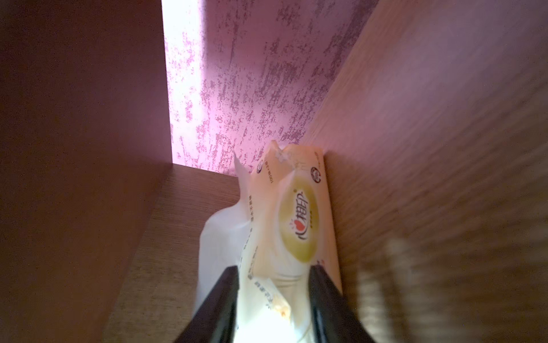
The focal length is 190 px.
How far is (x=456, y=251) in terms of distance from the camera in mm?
63

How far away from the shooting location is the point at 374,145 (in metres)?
0.108

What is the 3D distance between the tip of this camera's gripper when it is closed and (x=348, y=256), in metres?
0.047

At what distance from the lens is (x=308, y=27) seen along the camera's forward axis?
10.48 inches

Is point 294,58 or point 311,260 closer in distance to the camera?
point 311,260

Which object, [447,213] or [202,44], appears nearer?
[447,213]

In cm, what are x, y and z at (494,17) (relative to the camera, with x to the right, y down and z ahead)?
(7.5, -4.7, 6.4)

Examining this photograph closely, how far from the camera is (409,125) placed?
0.290 feet

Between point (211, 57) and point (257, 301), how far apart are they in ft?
1.042

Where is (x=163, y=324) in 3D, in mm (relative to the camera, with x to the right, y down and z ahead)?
(-88, 120, 158)

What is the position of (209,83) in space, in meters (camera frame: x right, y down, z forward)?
(-0.106, -0.137, 0.336)

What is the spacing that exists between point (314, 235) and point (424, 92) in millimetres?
80

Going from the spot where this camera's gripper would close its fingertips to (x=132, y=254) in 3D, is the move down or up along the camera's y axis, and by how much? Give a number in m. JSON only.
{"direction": "down", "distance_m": 0.023}

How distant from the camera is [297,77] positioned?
32.3 centimetres

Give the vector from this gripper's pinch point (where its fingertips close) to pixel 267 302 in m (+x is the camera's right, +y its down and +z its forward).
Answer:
(-0.002, 0.002, -0.014)

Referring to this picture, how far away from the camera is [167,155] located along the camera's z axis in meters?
0.223

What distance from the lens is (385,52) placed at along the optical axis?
114mm

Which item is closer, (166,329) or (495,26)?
(495,26)

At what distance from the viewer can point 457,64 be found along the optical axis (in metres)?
0.073

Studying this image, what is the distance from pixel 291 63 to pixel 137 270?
12.41 inches

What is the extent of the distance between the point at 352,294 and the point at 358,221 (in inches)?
1.44

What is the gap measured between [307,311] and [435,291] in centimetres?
4.5

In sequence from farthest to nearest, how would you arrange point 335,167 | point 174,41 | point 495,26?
point 174,41, point 335,167, point 495,26

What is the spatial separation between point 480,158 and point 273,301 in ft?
0.287

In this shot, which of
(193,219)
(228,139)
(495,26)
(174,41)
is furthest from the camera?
(228,139)

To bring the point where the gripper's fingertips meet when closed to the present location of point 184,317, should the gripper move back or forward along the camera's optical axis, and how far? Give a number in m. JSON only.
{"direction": "forward", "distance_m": 0.068}

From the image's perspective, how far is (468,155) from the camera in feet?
0.211
